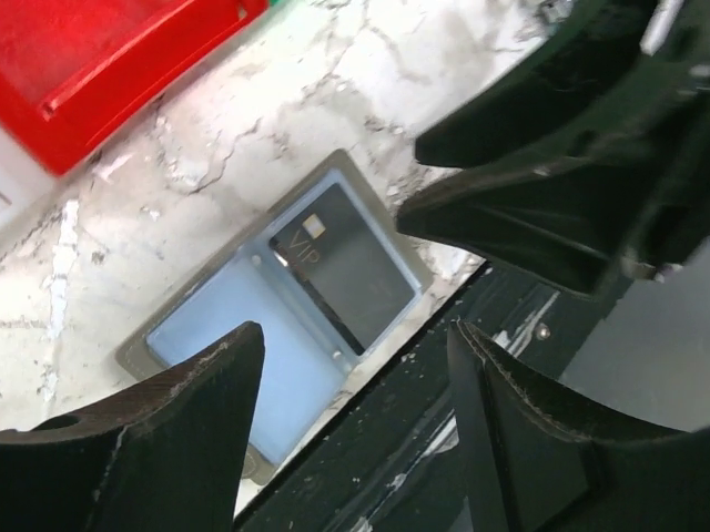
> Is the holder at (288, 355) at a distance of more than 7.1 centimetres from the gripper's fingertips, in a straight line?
yes
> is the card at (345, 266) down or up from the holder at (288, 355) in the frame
up
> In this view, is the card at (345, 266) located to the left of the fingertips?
yes
